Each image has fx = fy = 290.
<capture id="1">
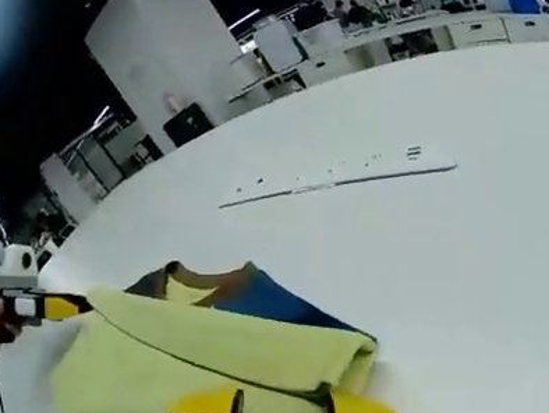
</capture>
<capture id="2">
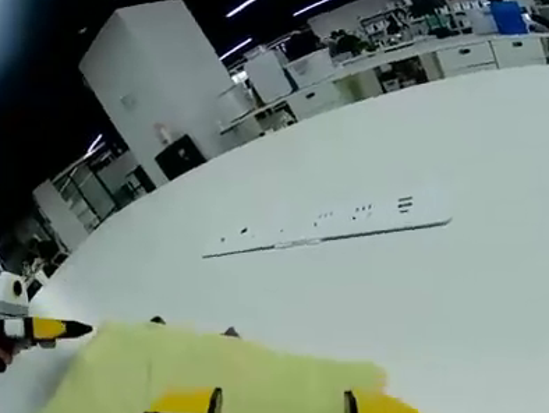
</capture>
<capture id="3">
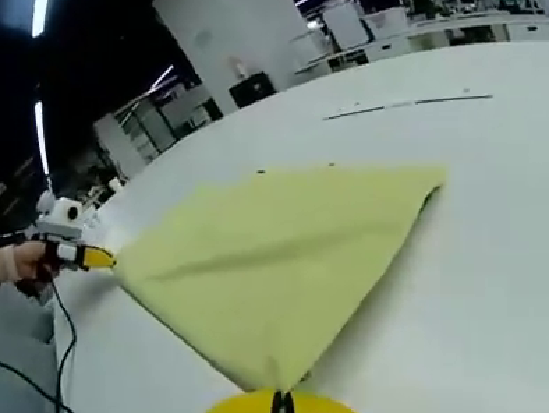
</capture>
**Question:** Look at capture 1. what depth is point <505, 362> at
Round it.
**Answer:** Seen from the camera, point <505, 362> lies at a depth of 9 centimeters.

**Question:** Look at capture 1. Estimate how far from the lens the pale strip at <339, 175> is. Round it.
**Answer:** Along the camera's viewing axis, the pale strip at <339, 175> is 30 centimeters out.

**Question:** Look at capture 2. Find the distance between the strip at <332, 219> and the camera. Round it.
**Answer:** The distance from the camera to the strip at <332, 219> is 30 centimeters.

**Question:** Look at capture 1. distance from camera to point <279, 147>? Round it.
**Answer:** Point <279, 147> has a depth from the camera of 47 centimeters.

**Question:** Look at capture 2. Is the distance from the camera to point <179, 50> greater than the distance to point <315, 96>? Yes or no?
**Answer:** Yes.

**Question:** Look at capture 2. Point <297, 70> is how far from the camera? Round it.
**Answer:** The z-distance from the camera to point <297, 70> is 205 centimeters.

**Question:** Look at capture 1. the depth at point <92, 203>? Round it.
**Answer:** Point <92, 203> is at a depth of 504 centimeters.

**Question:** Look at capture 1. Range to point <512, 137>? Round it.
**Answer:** The depth of point <512, 137> is 21 centimeters.

